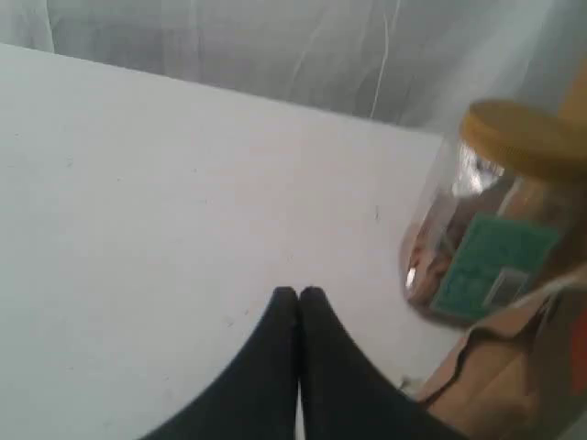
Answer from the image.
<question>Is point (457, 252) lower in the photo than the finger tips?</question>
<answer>No.</answer>
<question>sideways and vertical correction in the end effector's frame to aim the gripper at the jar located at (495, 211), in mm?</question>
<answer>Go 142 mm right and 49 mm down.</answer>
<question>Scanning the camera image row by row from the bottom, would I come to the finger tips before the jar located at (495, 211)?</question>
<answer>Yes.</answer>
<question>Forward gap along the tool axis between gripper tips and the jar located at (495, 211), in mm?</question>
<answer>The jar located at (495, 211): 197 mm.</answer>
